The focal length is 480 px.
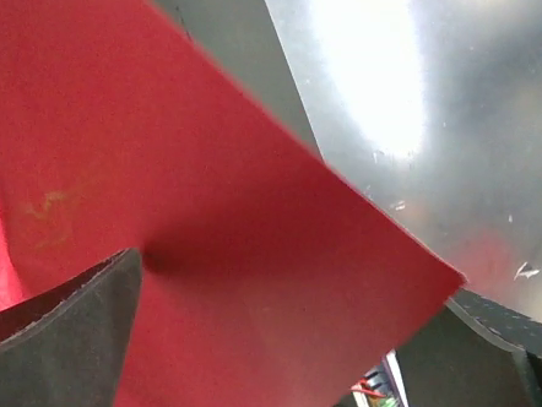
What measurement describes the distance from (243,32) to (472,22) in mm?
212

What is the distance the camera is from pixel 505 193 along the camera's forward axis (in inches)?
16.96

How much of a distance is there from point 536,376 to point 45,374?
78mm

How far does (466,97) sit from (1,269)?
0.398 metres

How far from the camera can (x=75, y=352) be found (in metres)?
0.095

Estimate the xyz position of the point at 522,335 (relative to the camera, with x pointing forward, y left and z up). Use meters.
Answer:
(0.081, -0.044, -0.023)

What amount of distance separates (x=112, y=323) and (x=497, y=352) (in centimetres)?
8.7

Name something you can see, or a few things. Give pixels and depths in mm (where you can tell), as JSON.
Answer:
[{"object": "raised red sheet", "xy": [178, 150]}, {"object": "shiny metal plate", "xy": [422, 65], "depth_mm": 418}]

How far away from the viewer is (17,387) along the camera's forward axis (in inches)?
2.88

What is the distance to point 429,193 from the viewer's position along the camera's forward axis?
414 mm

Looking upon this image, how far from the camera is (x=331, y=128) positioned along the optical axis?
0.395 metres

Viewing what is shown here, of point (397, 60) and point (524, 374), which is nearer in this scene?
point (524, 374)

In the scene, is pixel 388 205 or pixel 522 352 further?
pixel 388 205

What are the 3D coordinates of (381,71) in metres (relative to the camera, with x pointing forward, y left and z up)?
(0.410, -0.098, 0.113)

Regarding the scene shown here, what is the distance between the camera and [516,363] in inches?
2.66

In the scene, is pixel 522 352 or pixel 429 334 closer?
pixel 522 352

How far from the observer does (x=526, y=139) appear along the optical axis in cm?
43.7

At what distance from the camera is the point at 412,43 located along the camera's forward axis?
0.417 meters
